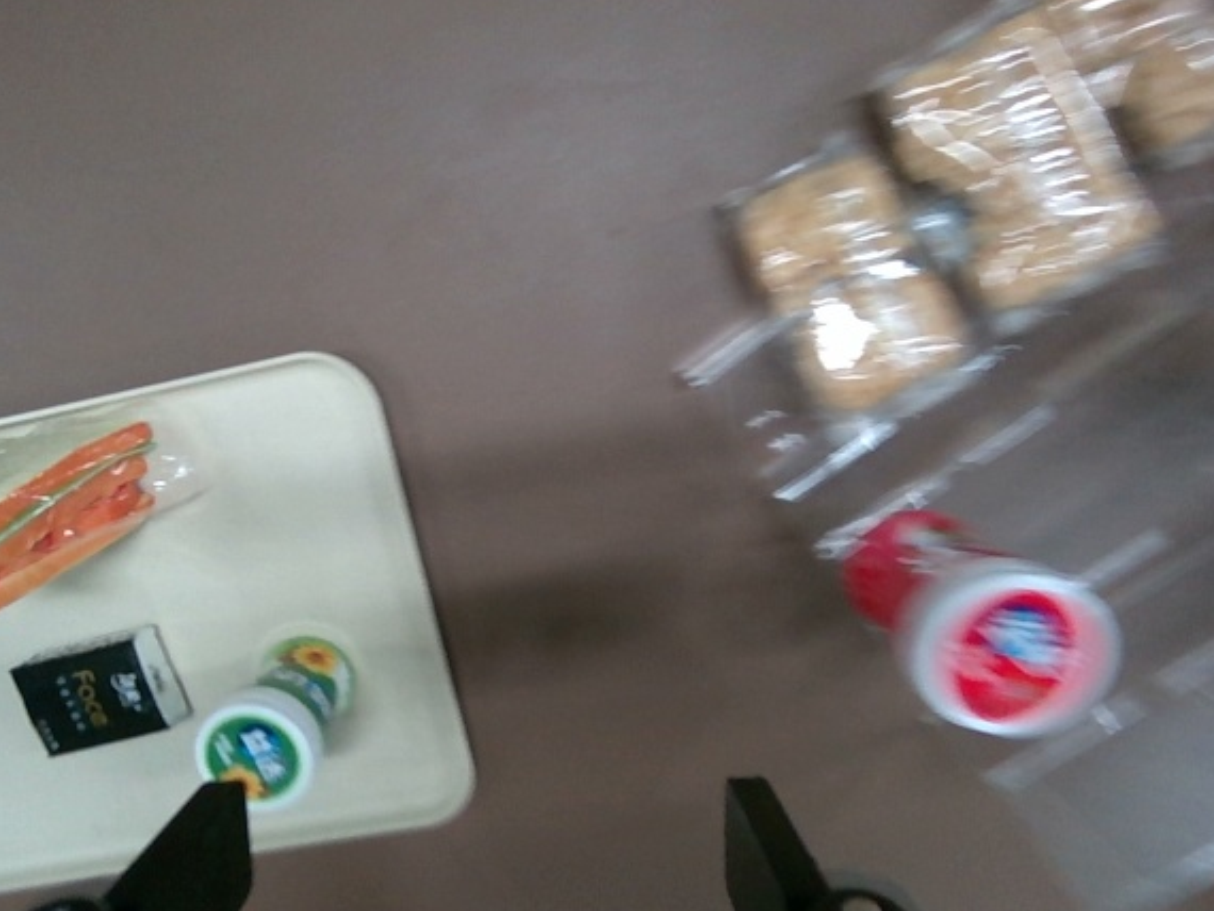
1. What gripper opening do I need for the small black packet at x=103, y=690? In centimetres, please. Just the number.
7.5
